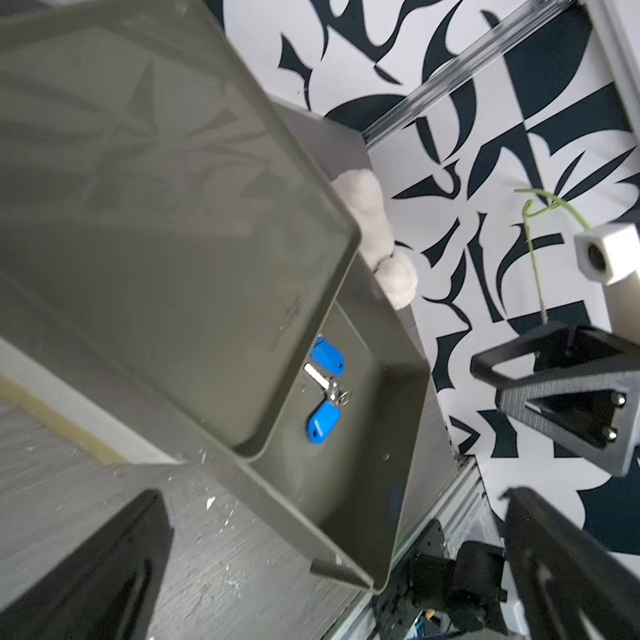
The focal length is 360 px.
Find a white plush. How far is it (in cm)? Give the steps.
Position in the image: (358, 188)
Endpoints: (349, 171), (406, 306)
Span in the image = √((406 − 349)² + (306 − 171)²) = 147 px
Real span ≈ 21.9 cm
Distance from the camera = focal length × real span / span in the image = 360 × 21.9 / 147 = 53.6 cm
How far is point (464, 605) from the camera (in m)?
0.462
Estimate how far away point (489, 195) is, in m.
0.727
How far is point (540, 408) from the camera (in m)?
0.232
